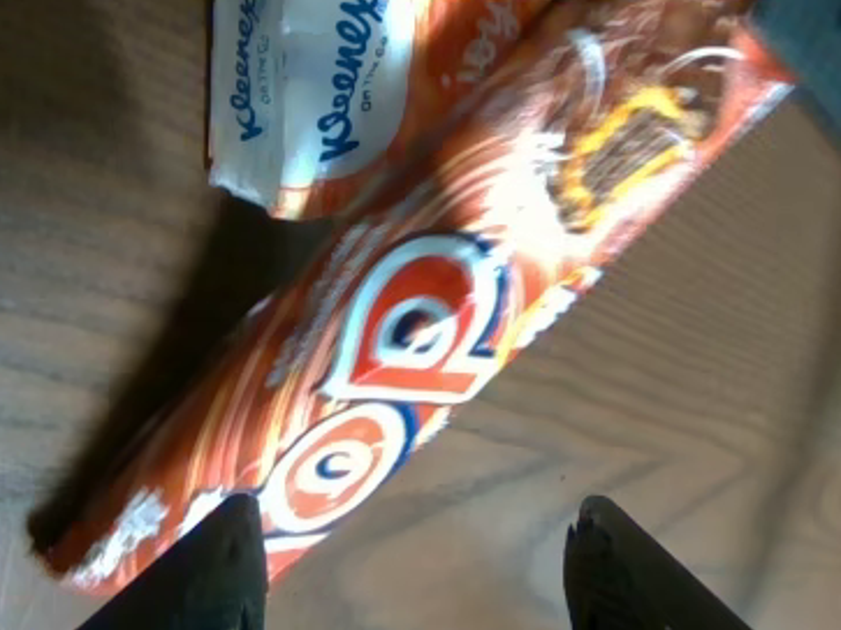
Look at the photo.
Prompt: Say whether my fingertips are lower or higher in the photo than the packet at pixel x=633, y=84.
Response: Lower.

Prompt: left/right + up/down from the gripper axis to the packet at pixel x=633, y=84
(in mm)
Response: 39 mm to the right, then 45 mm up.

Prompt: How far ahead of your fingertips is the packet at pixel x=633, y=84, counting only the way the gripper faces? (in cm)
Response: Around 5.8 cm.

